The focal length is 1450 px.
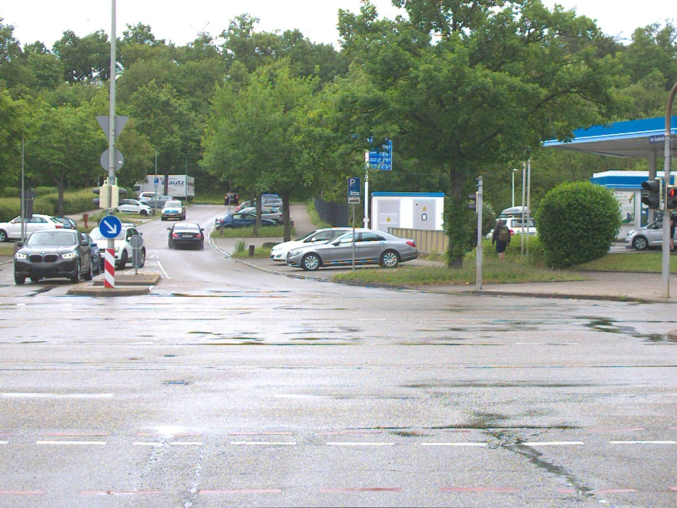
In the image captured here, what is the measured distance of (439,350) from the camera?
1941 cm

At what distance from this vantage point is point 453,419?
40.2ft

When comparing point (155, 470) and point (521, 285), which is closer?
point (155, 470)

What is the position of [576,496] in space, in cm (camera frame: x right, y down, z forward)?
(143, 145, 873)

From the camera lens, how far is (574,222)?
48.3m

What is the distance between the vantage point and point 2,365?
16798mm

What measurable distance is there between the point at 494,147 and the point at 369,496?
37.1 m

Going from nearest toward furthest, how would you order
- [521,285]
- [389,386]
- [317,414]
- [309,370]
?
[317,414]
[389,386]
[309,370]
[521,285]

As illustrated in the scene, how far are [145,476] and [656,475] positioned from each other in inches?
133

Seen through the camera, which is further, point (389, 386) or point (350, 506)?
point (389, 386)

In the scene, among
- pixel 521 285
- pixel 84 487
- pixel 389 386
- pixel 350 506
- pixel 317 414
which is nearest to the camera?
pixel 350 506

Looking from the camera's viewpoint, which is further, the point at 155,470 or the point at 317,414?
the point at 317,414

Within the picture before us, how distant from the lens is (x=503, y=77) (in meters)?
40.8

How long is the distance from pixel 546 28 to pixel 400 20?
4.62 m

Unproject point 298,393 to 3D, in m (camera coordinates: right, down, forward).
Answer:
(-0.39, 1.35, 14.14)

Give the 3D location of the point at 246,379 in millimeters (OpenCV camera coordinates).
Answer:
(-974, 1321, 15385)

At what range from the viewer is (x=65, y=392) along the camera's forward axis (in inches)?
543

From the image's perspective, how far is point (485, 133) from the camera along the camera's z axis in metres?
43.2

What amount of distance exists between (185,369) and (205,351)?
245 centimetres

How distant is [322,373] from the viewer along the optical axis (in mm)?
16006

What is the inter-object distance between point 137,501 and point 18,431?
3173 millimetres

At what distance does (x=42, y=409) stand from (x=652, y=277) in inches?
1293

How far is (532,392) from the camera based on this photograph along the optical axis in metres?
14.3
